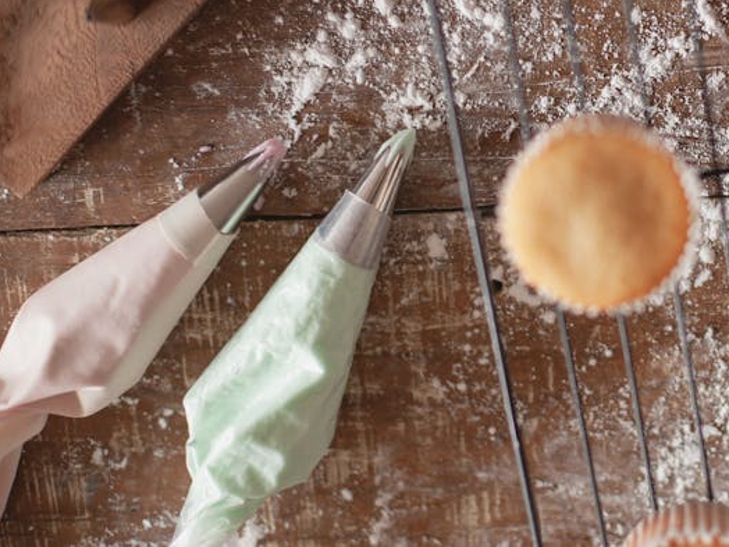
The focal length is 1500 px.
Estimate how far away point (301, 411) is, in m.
0.587
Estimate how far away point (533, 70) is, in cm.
62.4
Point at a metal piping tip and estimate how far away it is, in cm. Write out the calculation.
Location: (369, 205)
Endpoints: (342, 256), (409, 130)
Size in the image = sqrt((409 - 342)^2 + (256 - 130)^2) = 143 px
Actual size ≈ 5.7 cm
Distance = focal length * actual size / size in the image = 1500 * 5.7 / 143 = 59.8 cm
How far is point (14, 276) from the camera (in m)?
0.641
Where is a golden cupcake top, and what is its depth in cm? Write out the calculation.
Location: (598, 215)
Endpoints: (501, 196), (694, 230)
Size in the image = sqrt((694 - 501)^2 + (230 - 196)^2) = 196 px
Actual size ≈ 6.3 cm
Distance = focal length * actual size / size in the image = 1500 * 6.3 / 196 = 48.2 cm
